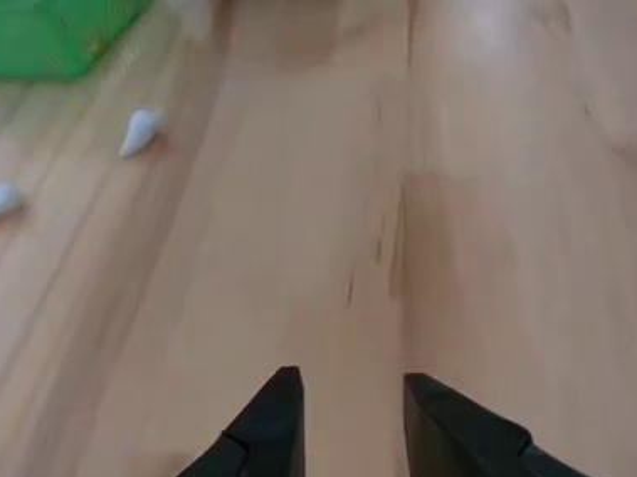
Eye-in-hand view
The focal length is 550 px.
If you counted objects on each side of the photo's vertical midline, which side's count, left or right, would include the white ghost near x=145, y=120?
left
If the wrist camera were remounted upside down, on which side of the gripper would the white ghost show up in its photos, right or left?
right
